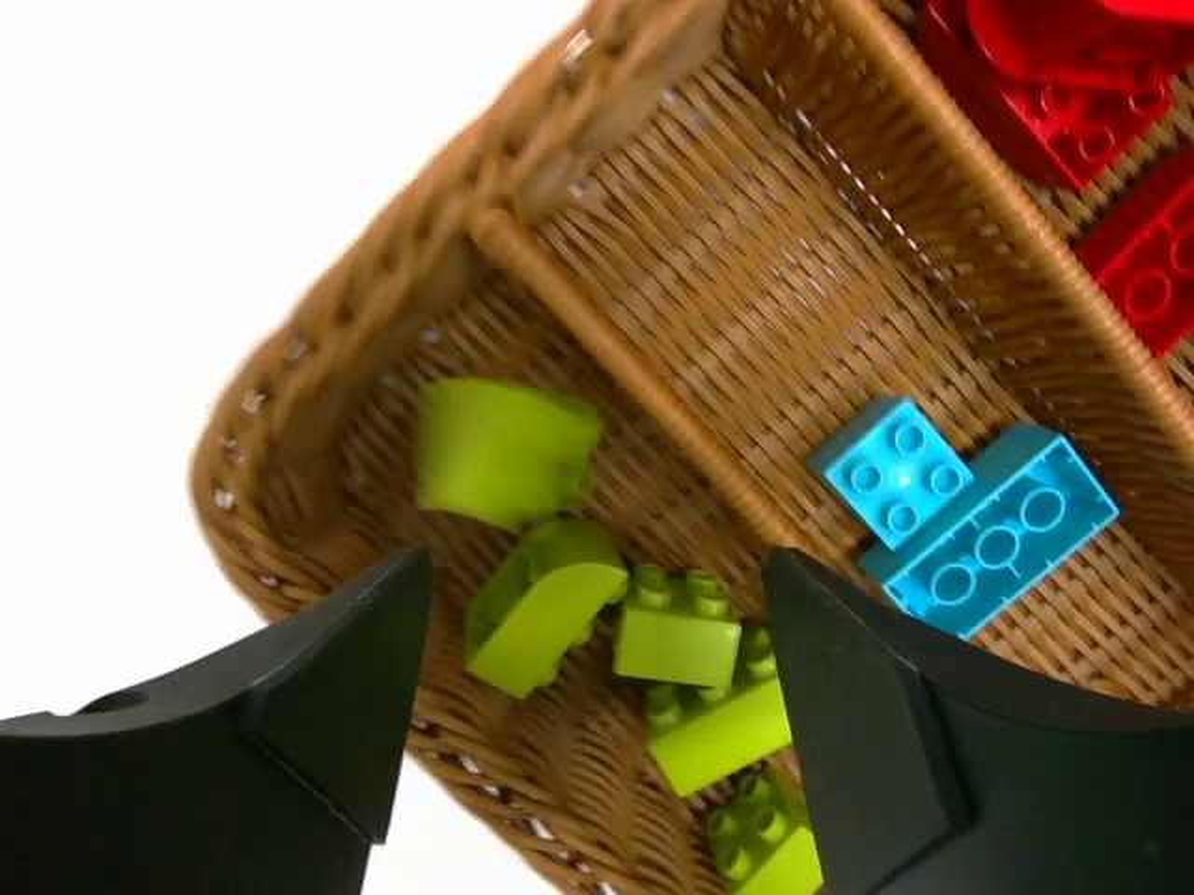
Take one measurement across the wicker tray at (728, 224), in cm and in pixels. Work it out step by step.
Physical size ≈ 19.2 cm
Edge pixels: (448, 786), (1032, 202)
Size in the image = sqrt((1032 - 448)^2 + (786 - 202)^2) = 826 px
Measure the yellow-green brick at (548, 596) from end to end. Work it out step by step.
Physical size ≈ 5.3 cm
Edge pixels: (481, 678), (604, 528)
Size in the image = sqrt((604 - 481)^2 + (678 - 528)^2) = 194 px
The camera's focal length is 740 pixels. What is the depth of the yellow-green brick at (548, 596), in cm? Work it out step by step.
Distance from the camera = focal length * physical size / size in the image = 740 * 5.3 / 194 = 20.2 cm
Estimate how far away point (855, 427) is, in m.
0.215
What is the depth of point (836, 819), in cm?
10.6
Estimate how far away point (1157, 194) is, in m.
0.194
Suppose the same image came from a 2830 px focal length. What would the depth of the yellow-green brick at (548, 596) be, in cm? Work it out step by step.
Distance from the camera = focal length * physical size / size in the image = 2830 * 5.3 / 194 = 77.3 cm
